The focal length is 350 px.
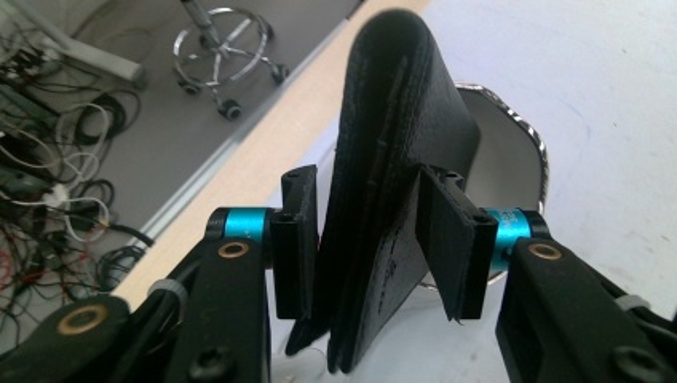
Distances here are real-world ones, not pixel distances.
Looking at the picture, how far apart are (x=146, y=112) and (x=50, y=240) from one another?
1.693 ft

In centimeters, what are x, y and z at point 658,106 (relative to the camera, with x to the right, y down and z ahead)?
(26.9, -7.1, 28.7)

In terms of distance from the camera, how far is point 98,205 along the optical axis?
3.675ft

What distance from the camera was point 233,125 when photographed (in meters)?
1.133

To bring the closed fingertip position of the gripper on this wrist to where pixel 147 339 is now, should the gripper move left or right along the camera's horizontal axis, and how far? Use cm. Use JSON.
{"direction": "left", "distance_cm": 4.3}

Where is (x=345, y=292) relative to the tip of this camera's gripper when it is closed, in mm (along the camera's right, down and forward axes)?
(-8, 23, -12)

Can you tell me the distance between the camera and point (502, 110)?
0.211 m

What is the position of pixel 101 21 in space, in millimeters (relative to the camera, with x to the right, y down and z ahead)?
(-1004, -721, 1460)

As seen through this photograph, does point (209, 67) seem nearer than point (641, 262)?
No

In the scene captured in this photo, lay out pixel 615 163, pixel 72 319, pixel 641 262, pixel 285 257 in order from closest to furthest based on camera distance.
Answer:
pixel 72 319
pixel 285 257
pixel 641 262
pixel 615 163

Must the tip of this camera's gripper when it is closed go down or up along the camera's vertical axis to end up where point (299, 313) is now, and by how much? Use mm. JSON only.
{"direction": "down", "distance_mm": 25}

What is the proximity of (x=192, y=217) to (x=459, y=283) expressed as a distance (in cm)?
30.3

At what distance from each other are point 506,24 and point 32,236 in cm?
143.1

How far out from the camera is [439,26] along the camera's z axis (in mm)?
353

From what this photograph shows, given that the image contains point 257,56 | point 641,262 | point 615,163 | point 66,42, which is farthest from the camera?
point 66,42

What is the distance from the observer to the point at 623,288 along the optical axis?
0.245 metres

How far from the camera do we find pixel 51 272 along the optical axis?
1.061m

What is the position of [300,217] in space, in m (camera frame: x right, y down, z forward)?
(-0.009, 0.007, 0.082)

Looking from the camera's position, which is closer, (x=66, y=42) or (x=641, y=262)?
(x=641, y=262)

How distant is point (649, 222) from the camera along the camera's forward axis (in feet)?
0.844

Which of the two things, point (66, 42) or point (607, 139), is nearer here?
point (607, 139)

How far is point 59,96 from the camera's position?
133.0 cm

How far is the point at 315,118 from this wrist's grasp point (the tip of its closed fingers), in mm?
254

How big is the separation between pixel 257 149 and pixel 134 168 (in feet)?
3.255

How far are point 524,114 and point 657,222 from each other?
0.127 meters

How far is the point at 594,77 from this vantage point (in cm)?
30.6

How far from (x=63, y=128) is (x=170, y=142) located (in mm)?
468
